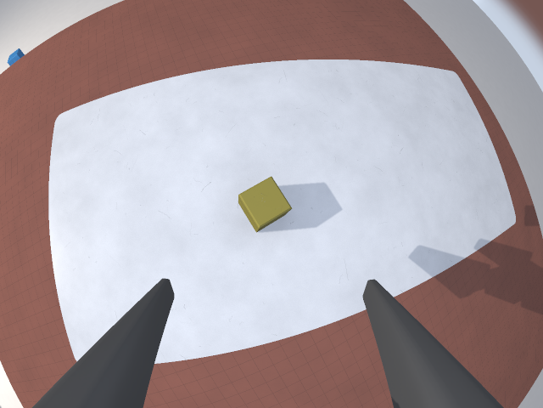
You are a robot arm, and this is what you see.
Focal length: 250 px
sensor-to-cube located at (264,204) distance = 20.7 centimeters
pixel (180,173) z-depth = 23.7 centimeters
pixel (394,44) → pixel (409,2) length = 211.3 centimeters
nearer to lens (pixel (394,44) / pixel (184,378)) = pixel (184,378)
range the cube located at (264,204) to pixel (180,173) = 9.5 centimeters
